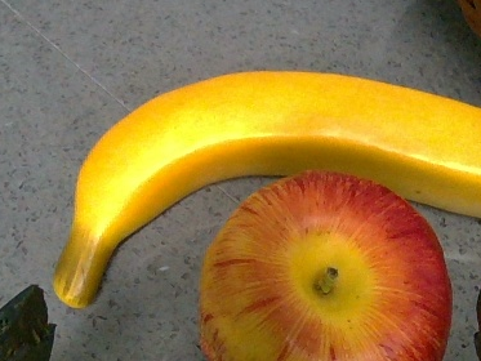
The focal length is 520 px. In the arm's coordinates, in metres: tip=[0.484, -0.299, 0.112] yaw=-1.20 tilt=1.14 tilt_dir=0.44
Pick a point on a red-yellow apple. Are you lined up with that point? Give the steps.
Red-yellow apple: at (326, 285)
Spot straight below the gripper: (252, 326)
Error right in the image ≈ 0.019 m
Error up in the image ≈ 0.012 m
Image right, in the arm's axes = (cos(yaw), sin(yaw)) = (cos(-1.20), sin(-1.20)) = (0.362, -0.932)
Image up, in the arm's axes = (-sin(yaw), cos(yaw)) = (0.932, 0.362)
Move = error right × image right + error up × image up = 0.019 × (0.362, -0.932) + 0.012 × (0.932, 0.362) = (0.018, -0.013) m
Target = tip + move = (0.484, -0.299) + (0.018, -0.013) = (0.502, -0.312) m
Length of the move = √(0.018² + (-0.013)²) = 0.022 m
Lined up (within 0.02 m)? 0.022 ≥ 0.02, so no
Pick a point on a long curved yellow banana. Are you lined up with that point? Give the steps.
Long curved yellow banana: at (450, 155)
Spot straight below the gripper: (252, 326)
Error right in the image ≈ 0.070 m
Error up in the image ≈ 0.068 m
Image right, in the arm's axes = (cos(yaw), sin(yaw)) = (cos(-1.20), sin(-1.20)) = (0.362, -0.932)
Image up, in the arm's axes = (-sin(yaw), cos(yaw)) = (0.932, 0.362)
Move = error right × image right + error up × image up = 0.070 × (0.362, -0.932) + 0.068 × (0.932, 0.362) = (0.089, -0.041) m
Target = tip + move = (0.484, -0.299) + (0.089, -0.041) = (0.573, -0.340) m
Length of the move = √(0.089² + (-0.041)²) = 0.098 m
Lined up (within 0.02 m)? 0.098 ≥ 0.02, so no
